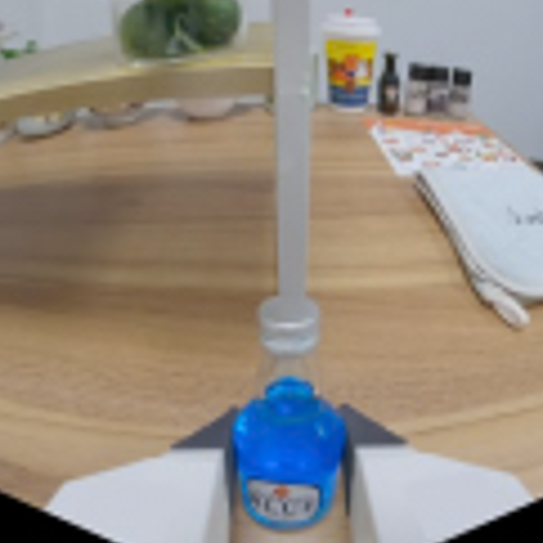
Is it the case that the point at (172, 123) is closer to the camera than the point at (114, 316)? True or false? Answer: False.
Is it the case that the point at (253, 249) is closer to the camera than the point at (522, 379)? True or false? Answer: False.
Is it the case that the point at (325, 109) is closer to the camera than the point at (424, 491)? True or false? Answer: False.
